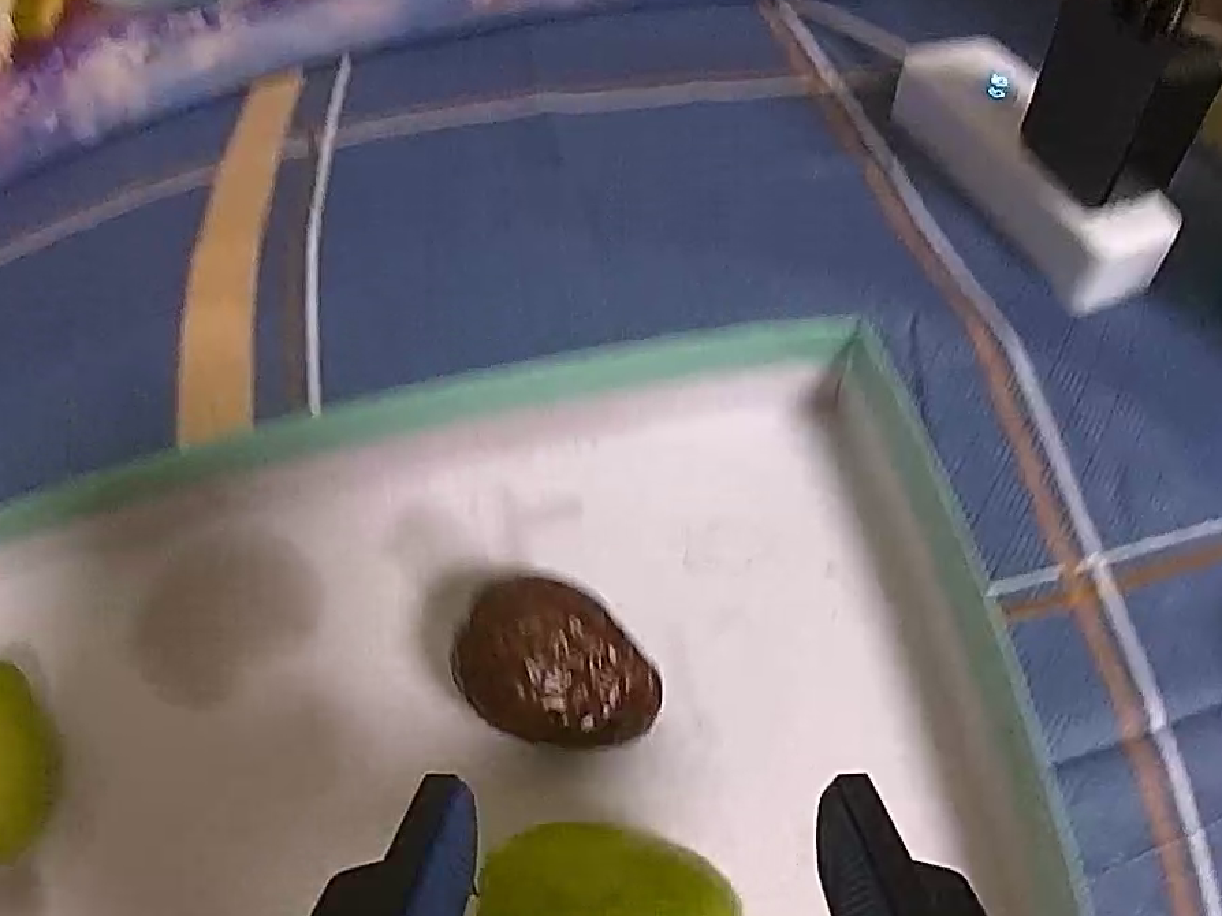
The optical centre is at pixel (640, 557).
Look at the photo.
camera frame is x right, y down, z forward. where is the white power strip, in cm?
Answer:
(11.5, -17.2, 25.0)
